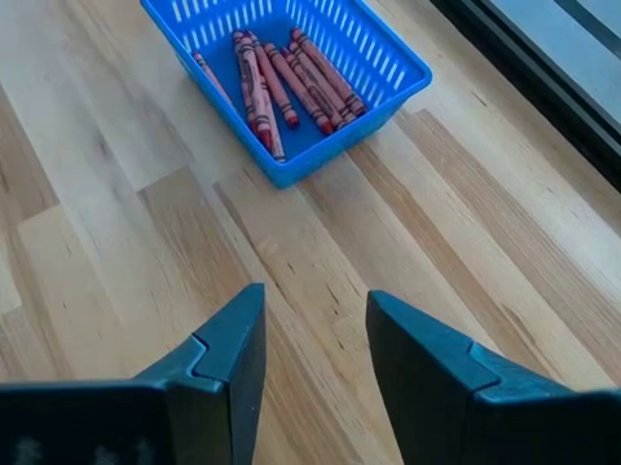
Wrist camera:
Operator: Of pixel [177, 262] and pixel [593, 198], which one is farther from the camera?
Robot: Pixel [593, 198].
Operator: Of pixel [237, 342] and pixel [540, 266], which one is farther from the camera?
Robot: Pixel [540, 266].
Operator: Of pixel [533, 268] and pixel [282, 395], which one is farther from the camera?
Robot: Pixel [533, 268].
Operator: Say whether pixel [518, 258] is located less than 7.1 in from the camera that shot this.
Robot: No.
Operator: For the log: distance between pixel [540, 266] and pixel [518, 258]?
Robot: 0.6 in.
